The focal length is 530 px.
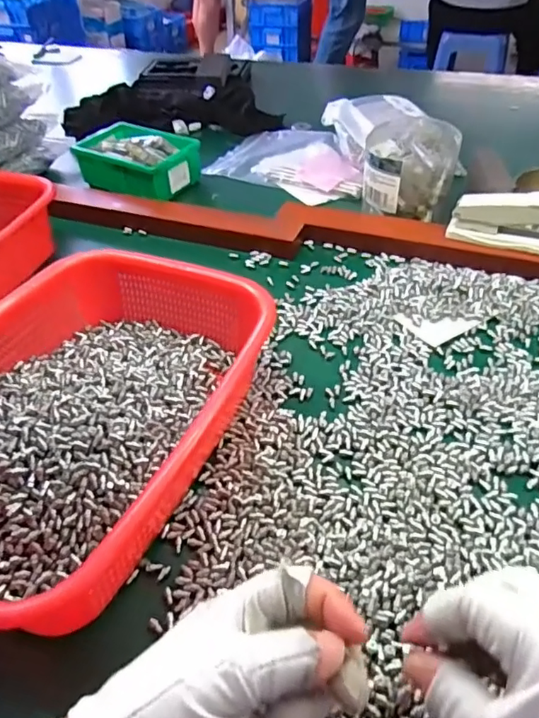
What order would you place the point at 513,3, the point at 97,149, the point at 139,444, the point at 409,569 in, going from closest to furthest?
1. the point at 409,569
2. the point at 139,444
3. the point at 97,149
4. the point at 513,3

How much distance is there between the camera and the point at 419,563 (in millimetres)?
315

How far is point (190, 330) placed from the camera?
47.3 centimetres

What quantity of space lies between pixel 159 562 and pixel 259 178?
1.764 ft

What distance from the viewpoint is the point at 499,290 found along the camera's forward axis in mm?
494

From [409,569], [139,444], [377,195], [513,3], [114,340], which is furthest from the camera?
[513,3]

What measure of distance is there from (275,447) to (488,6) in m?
2.577

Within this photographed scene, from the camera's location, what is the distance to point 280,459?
0.375 meters

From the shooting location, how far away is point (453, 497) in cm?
34.9

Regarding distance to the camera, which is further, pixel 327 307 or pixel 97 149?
pixel 97 149

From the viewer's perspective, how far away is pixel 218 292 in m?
0.459

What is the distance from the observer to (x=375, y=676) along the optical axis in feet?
0.880

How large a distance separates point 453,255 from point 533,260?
7.4 centimetres

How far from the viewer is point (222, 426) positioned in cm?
39.6

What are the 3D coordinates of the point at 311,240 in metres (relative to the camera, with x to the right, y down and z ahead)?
(0.047, -0.131, 0.590)

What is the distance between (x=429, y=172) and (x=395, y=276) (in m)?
0.143

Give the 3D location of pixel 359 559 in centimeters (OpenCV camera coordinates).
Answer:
(5.3, 11.8, 31.5)

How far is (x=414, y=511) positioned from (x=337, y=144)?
57.0 cm

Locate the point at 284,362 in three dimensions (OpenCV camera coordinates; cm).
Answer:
(1.3, 0.3, 45.5)

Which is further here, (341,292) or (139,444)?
(341,292)

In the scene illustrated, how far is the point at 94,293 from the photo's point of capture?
47.5 centimetres

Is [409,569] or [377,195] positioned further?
[377,195]

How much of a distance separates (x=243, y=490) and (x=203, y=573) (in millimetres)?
59
